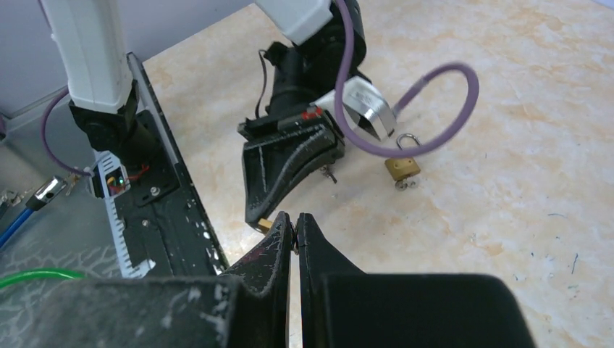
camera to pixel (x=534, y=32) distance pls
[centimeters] Pixel (x=534, y=32) sits about 49.8cm away.
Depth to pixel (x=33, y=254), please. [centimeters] 46.3cm or so.
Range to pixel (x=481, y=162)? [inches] 16.0in.
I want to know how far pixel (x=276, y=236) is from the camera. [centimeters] About 11.0cm.
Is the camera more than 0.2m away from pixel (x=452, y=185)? Yes.
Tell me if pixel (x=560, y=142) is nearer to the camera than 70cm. Yes.
